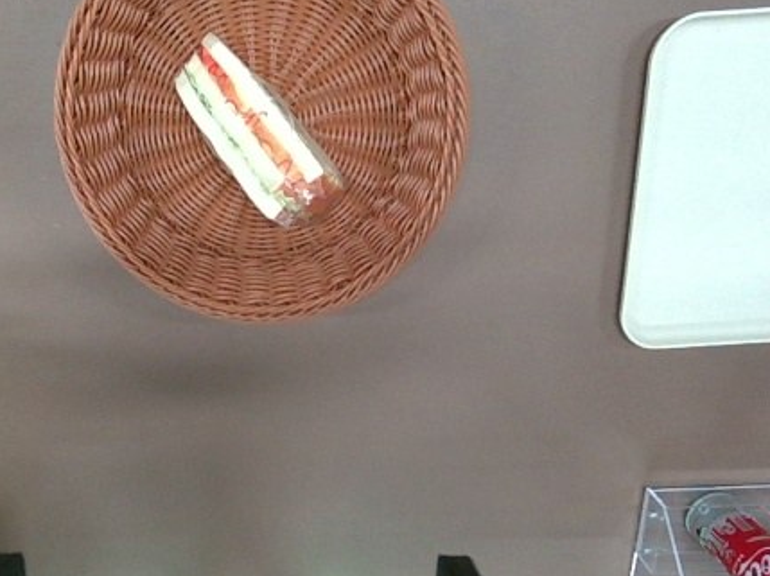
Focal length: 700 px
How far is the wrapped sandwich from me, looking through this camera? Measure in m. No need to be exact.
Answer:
~0.44 m
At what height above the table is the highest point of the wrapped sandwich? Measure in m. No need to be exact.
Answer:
~0.13 m
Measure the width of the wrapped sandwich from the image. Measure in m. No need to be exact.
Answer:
~0.05 m
